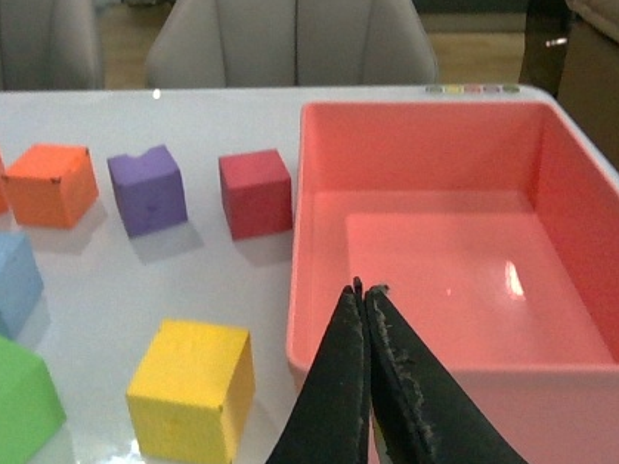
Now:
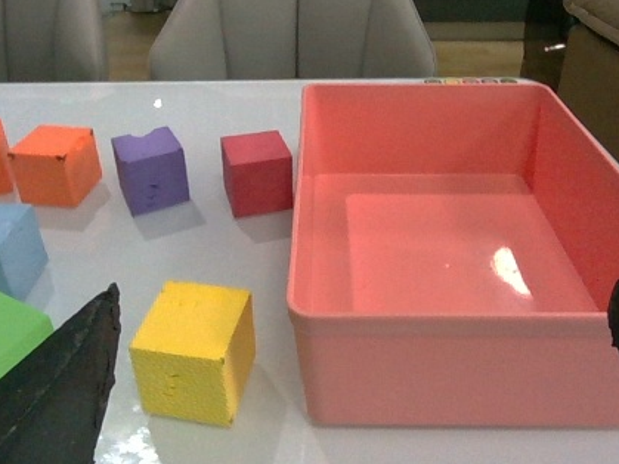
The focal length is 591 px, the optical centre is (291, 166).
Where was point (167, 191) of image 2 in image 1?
[164, 212]
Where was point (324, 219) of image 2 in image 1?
[324, 241]
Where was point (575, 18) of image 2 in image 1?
[577, 15]
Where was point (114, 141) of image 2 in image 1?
[110, 161]
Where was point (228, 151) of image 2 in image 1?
[226, 172]
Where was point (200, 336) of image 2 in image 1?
[198, 380]
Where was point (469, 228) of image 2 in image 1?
[471, 250]
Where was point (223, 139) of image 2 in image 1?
[221, 159]
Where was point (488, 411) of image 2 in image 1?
hidden
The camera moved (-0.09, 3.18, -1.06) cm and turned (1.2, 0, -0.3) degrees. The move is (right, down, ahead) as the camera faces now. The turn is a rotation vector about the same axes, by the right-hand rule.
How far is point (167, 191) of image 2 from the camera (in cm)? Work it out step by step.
Match in image 1: (164, 212)
Lens distortion: small
Corrected for the turn = (164, 212) rotated by (-1.2, 0, 0.3) degrees = (163, 224)
Disparity in y = 224 − 191 = 33 px
Pixels from centre = 224 − 166 = 58 px
Depth = (focal length × move down − pixels from centre × move ahead) ÷ disparity = (591 × 3.18 − 58 × (-1.06)) ÷ 33 = (1879.38 − (-61.48)) ÷ 33 = 1940.86 ÷ 33 = 58.8 cm
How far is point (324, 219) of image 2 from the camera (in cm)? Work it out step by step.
Match in image 1: (324, 241)
Lens distortion: small
Corrected for the turn = (324, 241) rotated by (-1.2, 0, 0.3) degrees = (324, 254)
Disparity in y = 254 − 219 = 35 px
Pixels from centre = 254 − 166 = 88 px
Depth = (focal length × move down − pixels from centre × move ahead) ÷ disparity = (591 × 3.18 − 88 × (-1.06)) ÷ 35 = (1879.38 − (-93.28)) ÷ 35 = 1972.66 ÷ 35 = 56.4 cm
